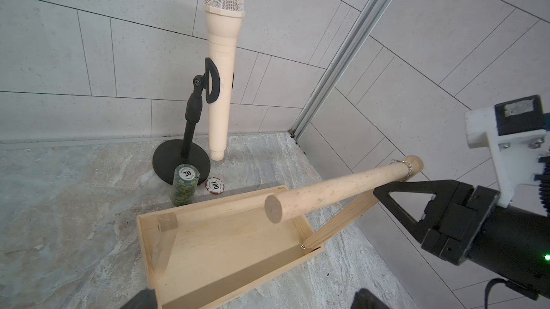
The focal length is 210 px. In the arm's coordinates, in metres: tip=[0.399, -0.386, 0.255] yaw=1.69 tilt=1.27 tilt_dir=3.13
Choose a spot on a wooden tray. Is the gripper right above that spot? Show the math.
Wooden tray: at (222, 250)
Spot straight below the gripper: below the image
Error right in the image ≈ 0.039 m
Error up in the image ≈ 0.134 m
Image right, in the arm's axes = (cos(yaw), sin(yaw)) = (cos(1.69), sin(1.69)) = (-0.119, 0.993)
Image up, in the arm's axes = (-sin(yaw), cos(yaw)) = (-0.993, -0.119)
Move = error right * image right + error up * image up = 0.039 * (-0.119, 0.993) + 0.134 * (-0.993, -0.119) = (-0.138, 0.023) m
Target = tip + move = (0.399, -0.386) + (-0.138, 0.023) = (0.261, -0.363) m
Distance to move = sqrt((-0.138)^2 + 0.023^2) = 0.140 m
Lined up (within 0.02 m)? 0.140 >= 0.02, so no
